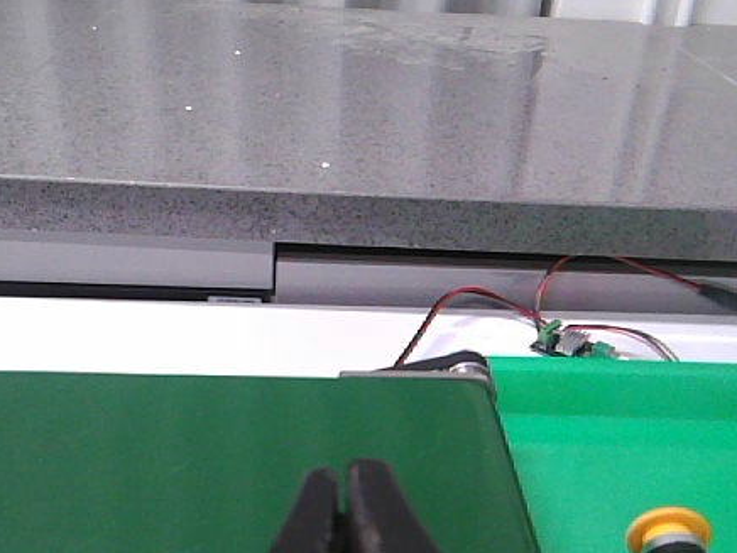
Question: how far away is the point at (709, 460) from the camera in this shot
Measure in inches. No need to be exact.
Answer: roughly 19 in

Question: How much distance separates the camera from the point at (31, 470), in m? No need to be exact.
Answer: roughly 0.33 m

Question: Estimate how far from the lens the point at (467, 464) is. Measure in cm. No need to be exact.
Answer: roughly 36 cm

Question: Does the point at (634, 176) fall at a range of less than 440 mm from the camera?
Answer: no

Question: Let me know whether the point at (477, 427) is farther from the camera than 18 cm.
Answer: yes

